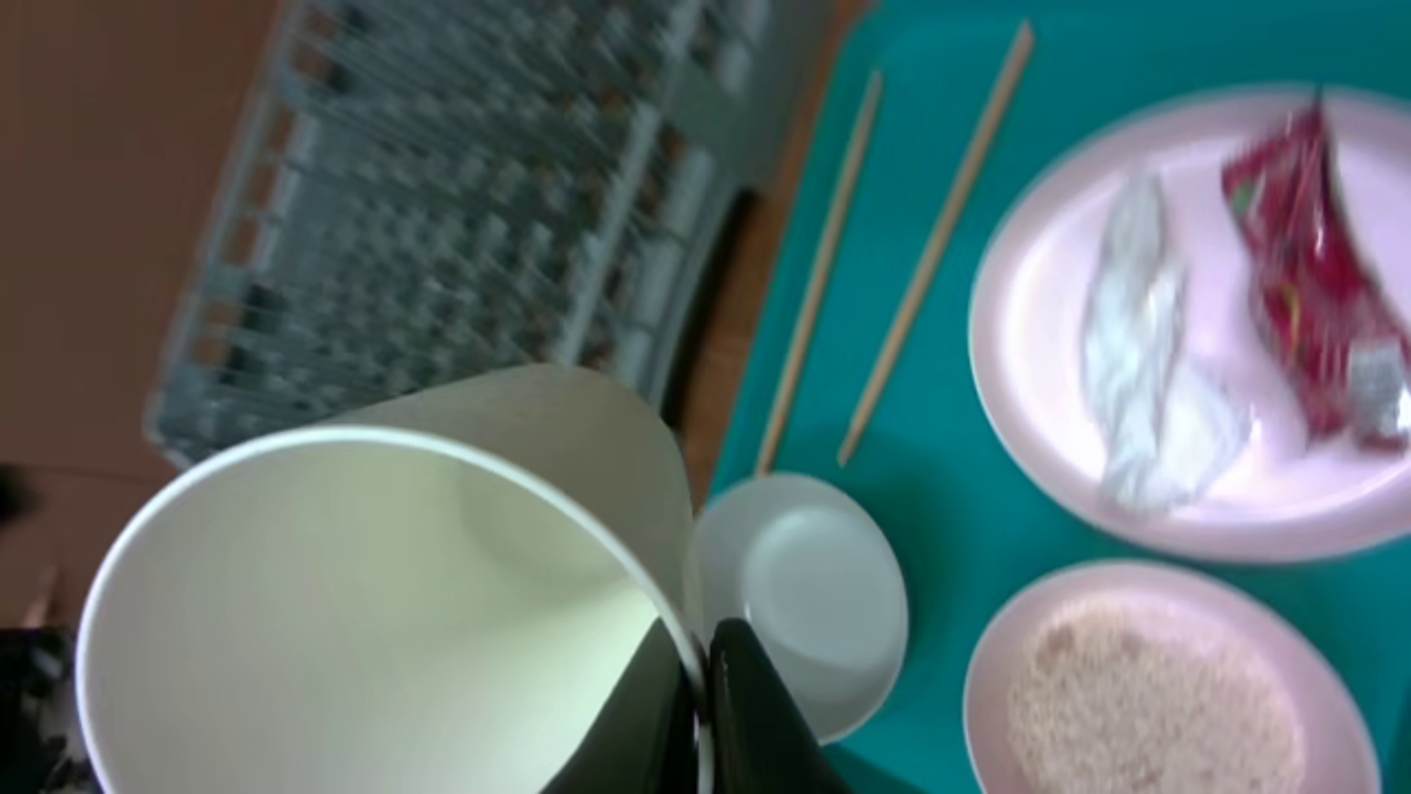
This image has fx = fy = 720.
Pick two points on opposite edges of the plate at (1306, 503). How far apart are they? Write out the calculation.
Physical span ~ 18.1 cm
Edge pixels: (1113, 126), (1230, 558)
Apparent span = sqrt((1230 - 1113)**2 + (558 - 126)**2) = 448 px
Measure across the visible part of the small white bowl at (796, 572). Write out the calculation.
Physical span ~ 11.5 cm
Edge pixels: (707, 511), (898, 673)
Apparent span = sqrt((898 - 707)**2 + (673 - 511)**2) = 250 px
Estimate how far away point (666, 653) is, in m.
0.081
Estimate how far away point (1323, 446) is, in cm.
26.0
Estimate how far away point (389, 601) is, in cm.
13.0
